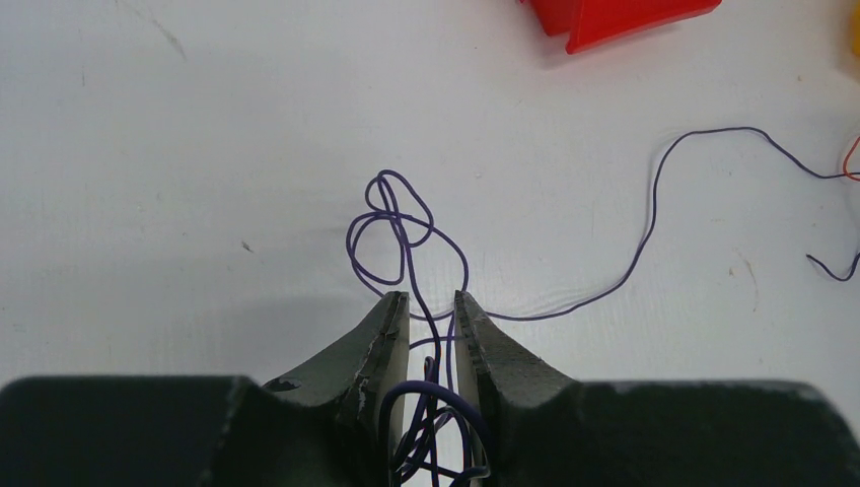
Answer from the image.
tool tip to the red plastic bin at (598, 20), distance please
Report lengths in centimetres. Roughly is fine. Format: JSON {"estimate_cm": 20}
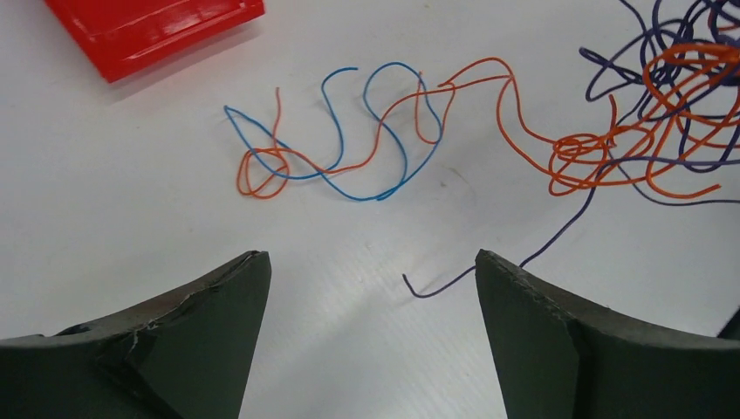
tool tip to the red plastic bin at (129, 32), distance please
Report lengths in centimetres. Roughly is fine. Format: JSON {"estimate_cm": 22}
